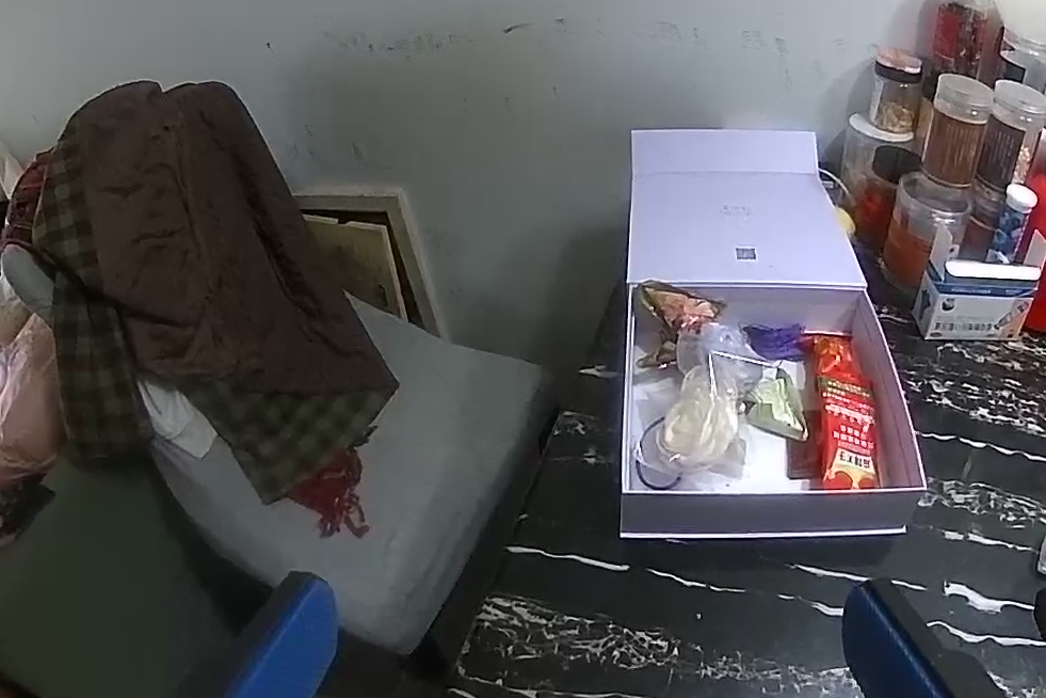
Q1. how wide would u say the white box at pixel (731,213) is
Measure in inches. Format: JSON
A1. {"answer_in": 9.1}

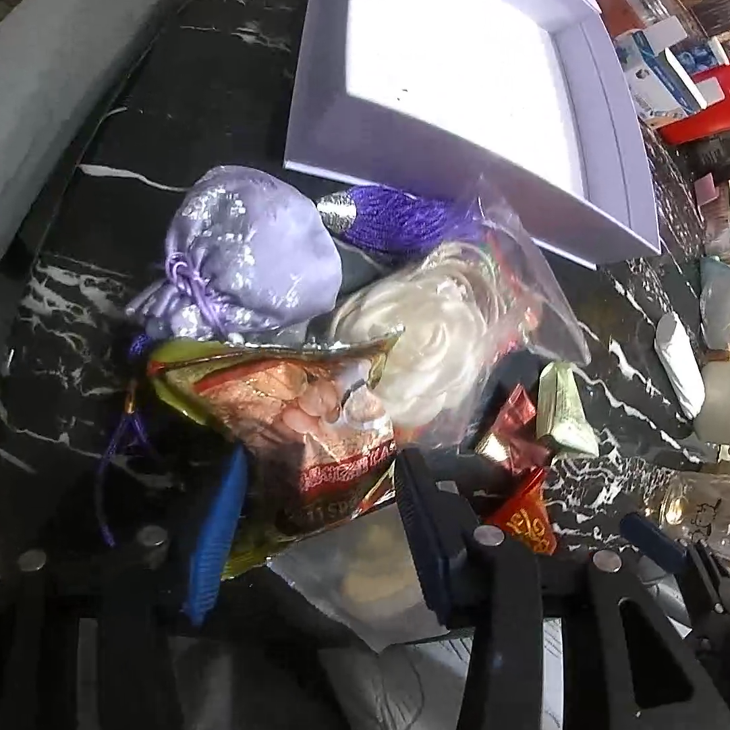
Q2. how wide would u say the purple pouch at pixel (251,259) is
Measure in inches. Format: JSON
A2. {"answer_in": 2.3}

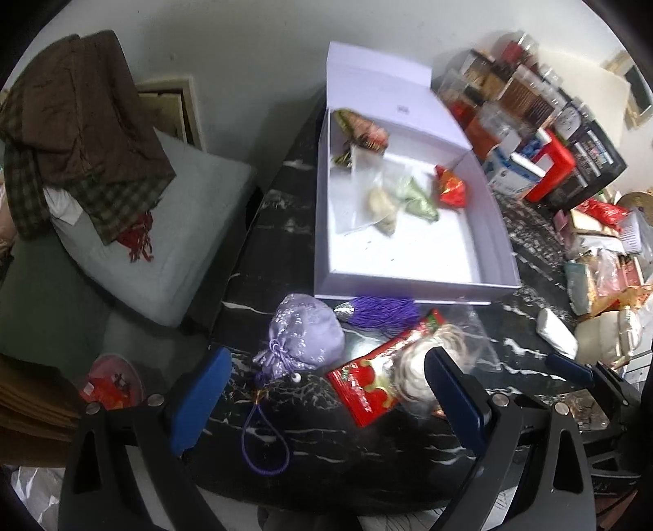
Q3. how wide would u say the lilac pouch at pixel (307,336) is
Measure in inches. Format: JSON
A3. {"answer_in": 2.4}

